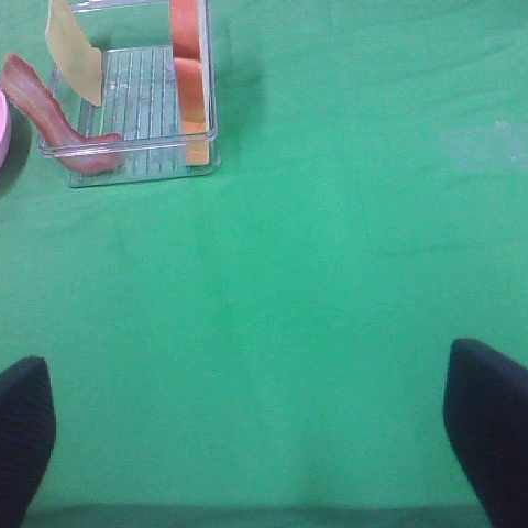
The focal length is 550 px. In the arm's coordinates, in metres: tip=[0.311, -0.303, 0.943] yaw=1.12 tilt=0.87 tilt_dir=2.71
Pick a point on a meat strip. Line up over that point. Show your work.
Meat strip: pixel (53, 117)
Where the gripper would land: (244, 504)
Error right in the image ≈ -0.138 m
Error up in the image ≈ 0.259 m
Image right, in the arm's axes = (cos(yaw), sin(yaw)) = (cos(1.12), sin(1.12)) = (0.436, 0.900)
Image up, in the arm's axes = (-sin(yaw), cos(yaw)) = (-0.900, 0.436)
Move = error right × image right + error up × image up = -0.138 × (0.436, 0.900) + 0.259 × (-0.900, 0.436) = (-0.293, -0.011) m
Goal = tip + move = (0.311, -0.303) + (-0.293, -0.011) = (0.018, -0.314) m
Length of the move = √((-0.293)² + (-0.011)²) = 0.293 m
Lined up before moving (within 0.02 m)? 0.293 ≥ 0.02, so no
